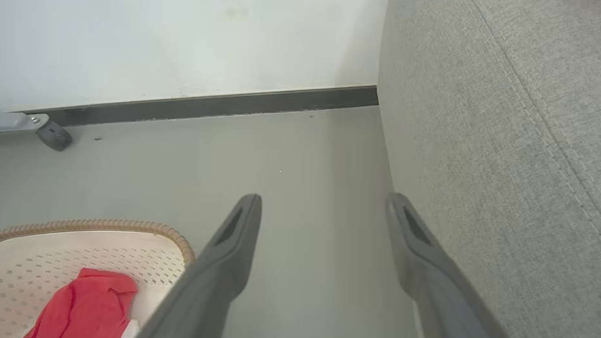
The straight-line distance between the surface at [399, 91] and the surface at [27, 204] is 27.9 inches.
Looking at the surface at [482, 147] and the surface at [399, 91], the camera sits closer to the surface at [482, 147].
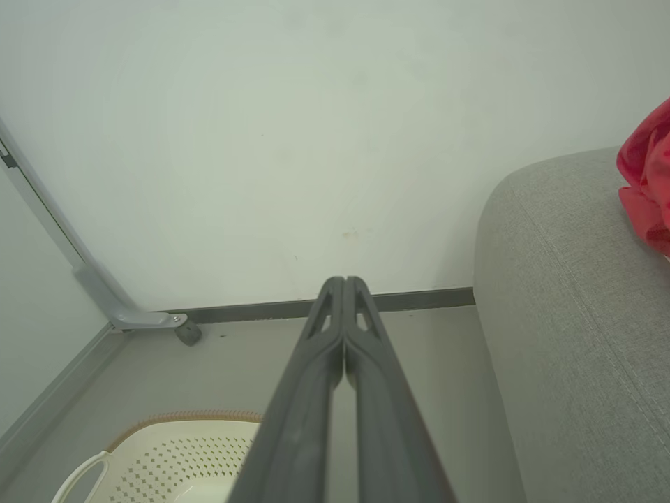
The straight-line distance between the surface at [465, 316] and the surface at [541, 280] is 16.3 inches.
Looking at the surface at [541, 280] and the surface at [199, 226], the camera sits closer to the surface at [541, 280].
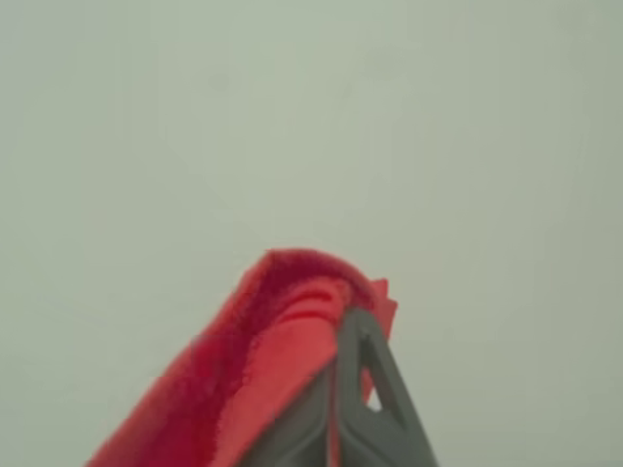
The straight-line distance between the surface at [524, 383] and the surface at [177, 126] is 13.3 inches.
